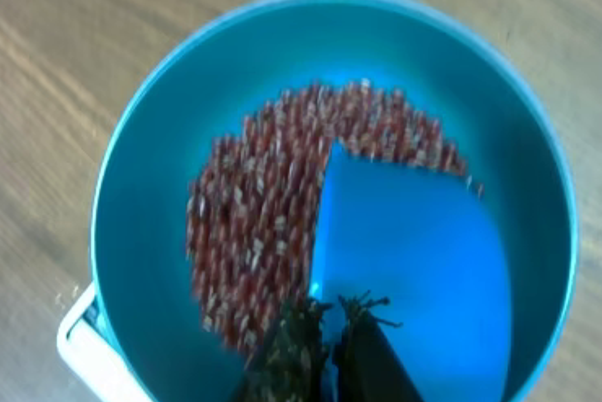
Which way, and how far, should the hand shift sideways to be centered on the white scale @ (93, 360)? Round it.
12 cm to the left
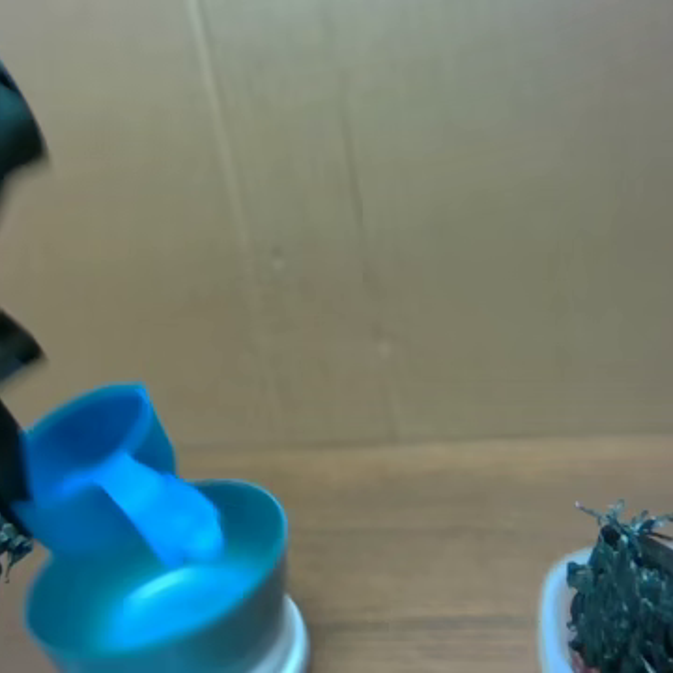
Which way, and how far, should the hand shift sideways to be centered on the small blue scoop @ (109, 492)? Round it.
8 cm to the left
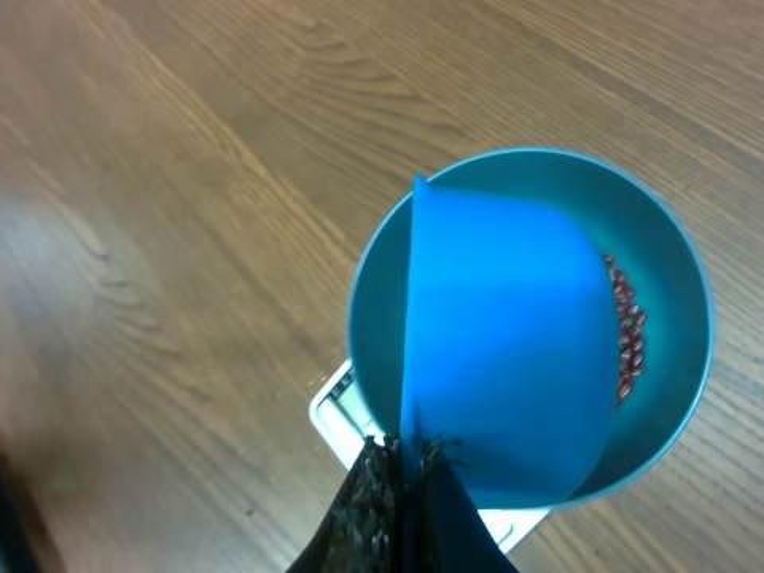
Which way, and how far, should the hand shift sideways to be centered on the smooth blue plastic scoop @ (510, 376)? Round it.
2 cm to the right
